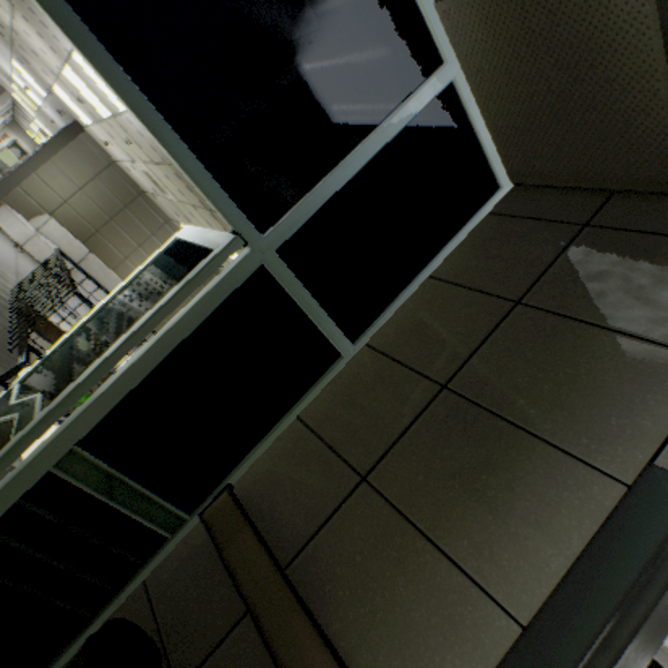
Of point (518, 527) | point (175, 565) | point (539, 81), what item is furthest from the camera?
point (175, 565)

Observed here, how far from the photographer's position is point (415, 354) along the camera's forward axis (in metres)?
2.31

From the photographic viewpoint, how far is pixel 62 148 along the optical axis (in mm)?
13821

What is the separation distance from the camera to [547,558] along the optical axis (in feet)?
4.62

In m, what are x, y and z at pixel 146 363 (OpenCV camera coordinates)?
(-0.72, 0.12, 2.09)

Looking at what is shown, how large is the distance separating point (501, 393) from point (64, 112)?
16.0 metres

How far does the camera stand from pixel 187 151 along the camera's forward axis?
1952 millimetres

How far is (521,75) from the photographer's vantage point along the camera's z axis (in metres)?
2.17

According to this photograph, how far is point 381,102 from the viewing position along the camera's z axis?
2.30 metres

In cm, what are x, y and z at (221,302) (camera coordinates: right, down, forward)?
(-45, -13, 217)

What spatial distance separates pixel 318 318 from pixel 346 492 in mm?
805

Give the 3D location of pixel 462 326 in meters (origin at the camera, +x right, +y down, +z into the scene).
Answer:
(0.58, -0.03, 2.25)

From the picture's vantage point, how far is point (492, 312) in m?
2.21

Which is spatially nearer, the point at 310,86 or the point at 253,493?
the point at 310,86

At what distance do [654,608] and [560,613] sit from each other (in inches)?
8.7

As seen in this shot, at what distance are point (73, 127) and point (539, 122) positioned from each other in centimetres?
1436

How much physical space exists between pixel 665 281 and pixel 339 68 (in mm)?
1521

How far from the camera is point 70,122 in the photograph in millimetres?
15125

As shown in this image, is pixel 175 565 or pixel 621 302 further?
pixel 175 565

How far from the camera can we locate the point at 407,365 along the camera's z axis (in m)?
2.29

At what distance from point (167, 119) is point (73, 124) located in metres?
14.0

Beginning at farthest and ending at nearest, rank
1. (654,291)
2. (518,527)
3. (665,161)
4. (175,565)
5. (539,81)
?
1. (175,565)
2. (539,81)
3. (665,161)
4. (654,291)
5. (518,527)

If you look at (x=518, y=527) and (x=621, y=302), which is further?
(x=621, y=302)
